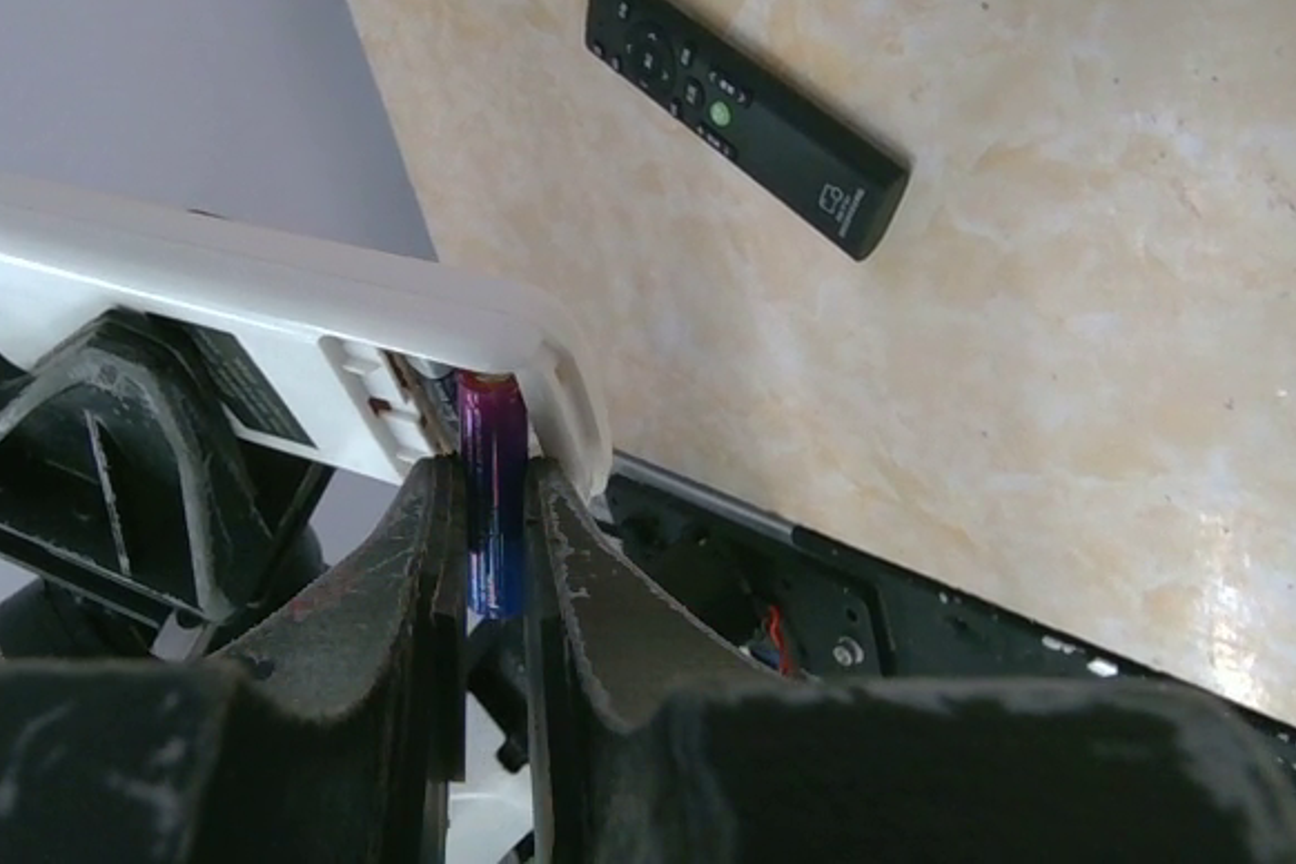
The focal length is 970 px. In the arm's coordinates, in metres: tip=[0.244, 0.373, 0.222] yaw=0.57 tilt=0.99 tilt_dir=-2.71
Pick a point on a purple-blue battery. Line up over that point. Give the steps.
Purple-blue battery: at (491, 408)
Going straight down, the gripper lands at: (1200, 104)
Error right in the image ≈ 0.005 m (measured in the arm's xy plane; from this camera angle, the point appears left of the landing spot)
Error up in the image ≈ 0.021 m (measured in the arm's xy plane; from this camera angle, the point appears below the landing spot)
Image right, in the arm's axes = (cos(yaw), sin(yaw)) = (cos(0.57), sin(0.57)) = (0.842, 0.540)
Image up, in the arm's axes = (-sin(yaw), cos(yaw)) = (-0.540, 0.842)
Move = error right × image right + error up × image up = 0.005 × (0.842, 0.540) + 0.021 × (-0.540, 0.842) = (-0.007, 0.020) m
New position = tip + move = (0.244, 0.373) + (-0.007, 0.020) = (0.237, 0.393) m
Length of the move = √((-0.007)² + 0.020²) = 0.021 m
Lined up already (within 0.02 m)? 0.021 ≥ 0.02, so no
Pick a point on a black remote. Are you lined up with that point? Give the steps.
Black remote: at (807, 156)
Going straight down, the gripper lands at: (1200, 104)
Error right in the image ≈ -0.098 m
Error up in the image ≈ -0.063 m
Image right, in the arm's axes = (cos(yaw), sin(yaw)) = (cos(0.57), sin(0.57)) = (0.842, 0.540)
Image up, in the arm's axes = (-sin(yaw), cos(yaw)) = (-0.540, 0.842)
Move = error right × image right + error up × image up = -0.098 × (0.842, 0.540) + (-0.063) × (-0.540, 0.842) = (-0.048, -0.106) m
New position = tip + move = (0.244, 0.373) + (-0.048, -0.106) = (0.196, 0.267) m
Length of the move = √((-0.048)² + (-0.106)²) = 0.116 m
Lined up (within 0.02 m)? 0.116 ≥ 0.02, so no
